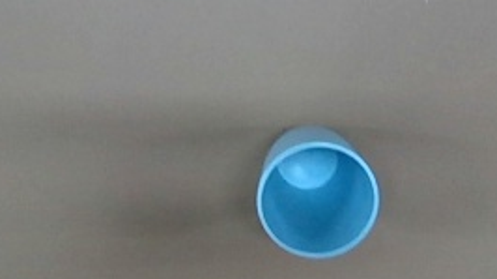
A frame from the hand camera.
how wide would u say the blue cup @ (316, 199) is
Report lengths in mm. 91 millimetres wide.
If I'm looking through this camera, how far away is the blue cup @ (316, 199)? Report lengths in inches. I'd estimate 22 inches.
